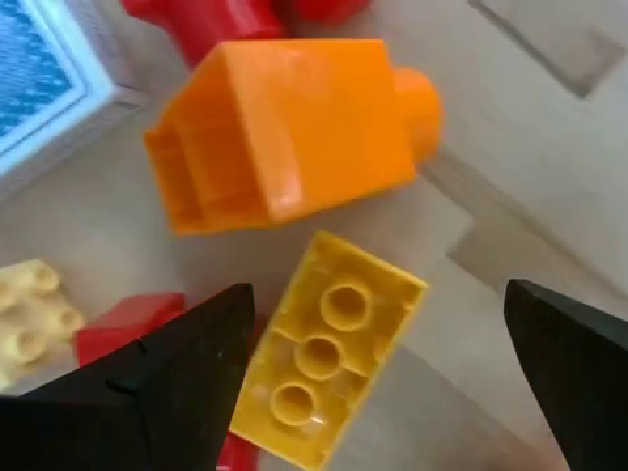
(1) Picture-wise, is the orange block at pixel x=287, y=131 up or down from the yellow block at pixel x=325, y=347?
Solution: Up.
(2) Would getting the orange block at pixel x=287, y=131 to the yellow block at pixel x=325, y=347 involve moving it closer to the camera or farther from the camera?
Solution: Farther.
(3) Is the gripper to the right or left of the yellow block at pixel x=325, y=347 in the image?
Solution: Right.
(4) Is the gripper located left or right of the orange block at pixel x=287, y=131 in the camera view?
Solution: Right.
